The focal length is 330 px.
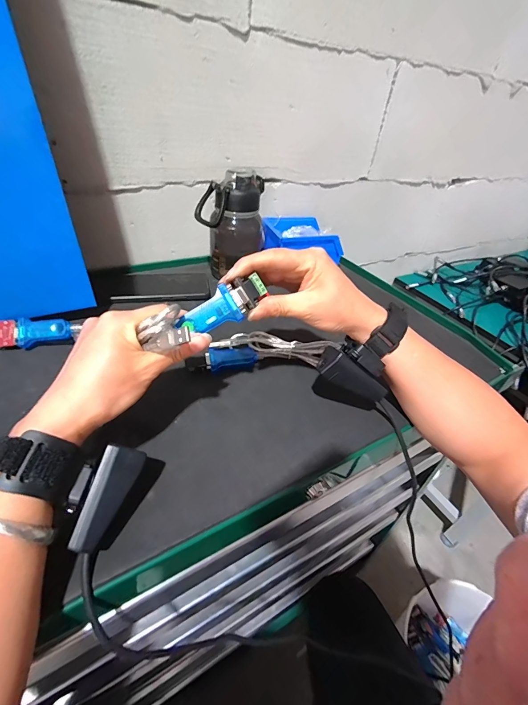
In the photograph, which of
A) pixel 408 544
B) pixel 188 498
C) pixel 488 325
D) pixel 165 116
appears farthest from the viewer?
pixel 408 544

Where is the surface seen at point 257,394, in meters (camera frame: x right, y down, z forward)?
(-0.007, 0.048, 0.372)

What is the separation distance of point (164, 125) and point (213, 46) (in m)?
0.125

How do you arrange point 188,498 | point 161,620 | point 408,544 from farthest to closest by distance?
point 408,544 > point 161,620 > point 188,498

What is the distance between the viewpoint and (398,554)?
1113mm

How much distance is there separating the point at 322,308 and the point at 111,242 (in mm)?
407

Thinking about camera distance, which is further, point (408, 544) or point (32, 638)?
point (408, 544)

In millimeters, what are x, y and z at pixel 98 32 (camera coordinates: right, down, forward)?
(-203, -392, 403)

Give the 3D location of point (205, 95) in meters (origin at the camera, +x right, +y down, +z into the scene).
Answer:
(-0.088, -0.388, 0.496)

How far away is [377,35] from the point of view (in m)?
0.570

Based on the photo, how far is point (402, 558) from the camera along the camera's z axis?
110.9 centimetres

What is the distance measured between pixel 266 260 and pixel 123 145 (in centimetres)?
35.9

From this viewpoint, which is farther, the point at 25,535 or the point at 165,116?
the point at 165,116

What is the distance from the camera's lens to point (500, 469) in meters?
0.323

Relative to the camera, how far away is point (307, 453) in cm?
31.8

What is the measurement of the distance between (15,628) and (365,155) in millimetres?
839

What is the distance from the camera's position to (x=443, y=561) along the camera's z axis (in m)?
1.115

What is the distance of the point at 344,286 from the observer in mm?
307

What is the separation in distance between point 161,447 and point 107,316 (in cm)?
13.4

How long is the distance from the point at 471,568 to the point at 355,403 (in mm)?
1154

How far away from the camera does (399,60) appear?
0.616 m

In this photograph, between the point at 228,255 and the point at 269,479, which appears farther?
the point at 228,255

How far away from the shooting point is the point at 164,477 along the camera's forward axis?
28.5 cm
